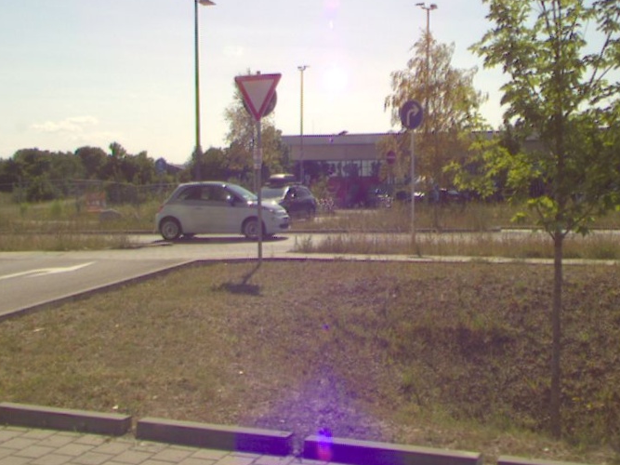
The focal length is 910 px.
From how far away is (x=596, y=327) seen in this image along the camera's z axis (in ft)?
37.3

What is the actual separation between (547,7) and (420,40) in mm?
32539

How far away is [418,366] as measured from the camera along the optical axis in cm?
1088

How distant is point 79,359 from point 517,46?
4.98 metres

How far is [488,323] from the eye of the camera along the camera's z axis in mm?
11647

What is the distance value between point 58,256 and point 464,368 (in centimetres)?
898

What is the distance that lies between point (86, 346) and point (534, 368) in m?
5.38

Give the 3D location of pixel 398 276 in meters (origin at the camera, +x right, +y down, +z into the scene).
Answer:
(1.24, 0.59, 12.87)

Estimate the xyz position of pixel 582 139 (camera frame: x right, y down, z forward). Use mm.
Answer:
(2466, -815, 8208)

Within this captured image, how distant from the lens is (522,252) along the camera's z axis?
650 inches

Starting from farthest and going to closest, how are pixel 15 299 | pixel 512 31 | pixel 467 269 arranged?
pixel 467 269 → pixel 15 299 → pixel 512 31

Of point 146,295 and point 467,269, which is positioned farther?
point 467,269

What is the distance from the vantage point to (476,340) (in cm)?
1140

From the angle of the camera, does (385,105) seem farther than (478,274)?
Yes

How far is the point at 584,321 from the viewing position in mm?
11537

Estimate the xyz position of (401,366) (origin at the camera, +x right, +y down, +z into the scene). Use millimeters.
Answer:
(1084, 1525, 10871)

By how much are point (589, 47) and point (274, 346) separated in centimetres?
434

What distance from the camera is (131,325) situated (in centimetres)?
958

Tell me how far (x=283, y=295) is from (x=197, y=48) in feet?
58.1

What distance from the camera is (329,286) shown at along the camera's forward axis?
12.4m

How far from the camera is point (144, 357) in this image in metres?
8.00

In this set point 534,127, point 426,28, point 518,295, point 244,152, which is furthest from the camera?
point 244,152
